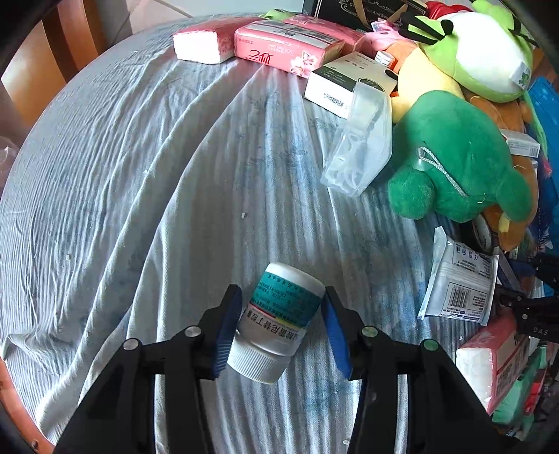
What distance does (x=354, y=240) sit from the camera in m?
0.14

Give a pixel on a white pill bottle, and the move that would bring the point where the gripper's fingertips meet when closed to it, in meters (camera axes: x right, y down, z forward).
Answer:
[280,314], offset (0.000, 0.001, -0.035)

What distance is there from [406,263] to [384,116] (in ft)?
0.35

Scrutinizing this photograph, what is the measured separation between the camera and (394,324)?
0.416 ft

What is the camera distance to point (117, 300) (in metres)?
0.10

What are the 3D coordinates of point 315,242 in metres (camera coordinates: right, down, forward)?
(0.023, 0.003, 0.138)

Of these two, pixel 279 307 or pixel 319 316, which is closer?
pixel 279 307

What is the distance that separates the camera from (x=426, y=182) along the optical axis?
4.56 inches

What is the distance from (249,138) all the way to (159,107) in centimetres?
11.0

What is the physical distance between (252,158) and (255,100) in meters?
0.07

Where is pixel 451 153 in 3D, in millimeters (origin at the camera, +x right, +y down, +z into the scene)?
(116, -57, 102)

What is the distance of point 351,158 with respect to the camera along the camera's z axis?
4.51 inches

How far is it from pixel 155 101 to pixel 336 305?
0.798 ft

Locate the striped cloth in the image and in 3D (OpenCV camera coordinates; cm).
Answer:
(175, 175), at (-7.4, -4.4, 13.6)

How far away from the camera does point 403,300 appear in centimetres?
13.3

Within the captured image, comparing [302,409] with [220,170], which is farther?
[220,170]

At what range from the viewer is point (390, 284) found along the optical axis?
13.6 centimetres

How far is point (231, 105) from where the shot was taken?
0.17 m

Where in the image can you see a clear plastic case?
[363, 147]

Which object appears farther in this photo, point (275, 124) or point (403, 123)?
point (275, 124)
